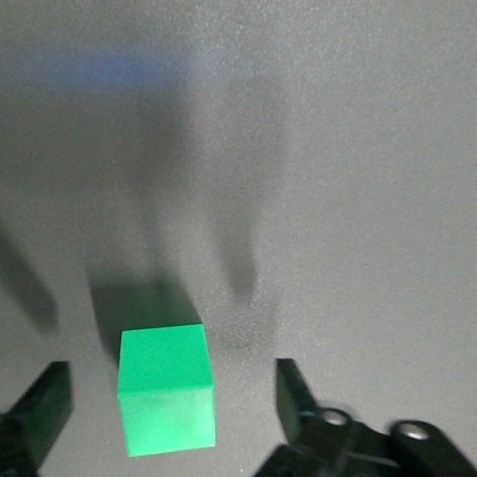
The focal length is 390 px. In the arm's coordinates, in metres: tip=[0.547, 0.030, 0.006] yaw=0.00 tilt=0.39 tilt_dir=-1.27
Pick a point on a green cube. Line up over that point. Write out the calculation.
Green cube: at (167, 389)
Going straight down, the gripper lands at: (174, 388)
Gap right in the image ≈ -0.003 m
Gap up in the image ≈ 0.024 m
Image right, in the arm's axes = (cos(yaw), sin(yaw)) = (cos(0.00), sin(0.00)) = (1.000, 0.000)
Image up, in the arm's axes = (-sin(yaw), cos(yaw)) = (0.000, 1.000)
Move = gap right · image right + gap up · image up = -0.003 · (1.000, 0.000) + 0.024 · (0.000, 1.000) = (-0.003, 0.024) m
Goal = tip + move = (0.547, 0.030) + (-0.003, 0.024) = (0.544, 0.054) m
Distance to move = √((-0.003)² + 0.024²) = 0.024 m
Lined up to begin with (within 0.02 m)? 0.024 ≥ 0.02, so no
